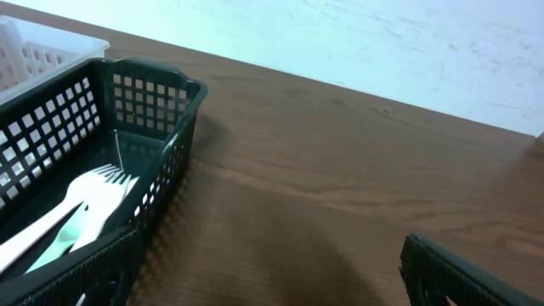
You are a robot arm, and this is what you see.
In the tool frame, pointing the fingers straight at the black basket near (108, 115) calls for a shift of 18.4 centimetres to the left and 2.0 centimetres down.
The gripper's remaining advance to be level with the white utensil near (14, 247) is 7.8 centimetres.
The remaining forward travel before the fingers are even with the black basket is 22.7 centimetres.
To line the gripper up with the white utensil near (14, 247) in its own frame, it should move 18.5 centimetres to the left and 7.4 centimetres down.
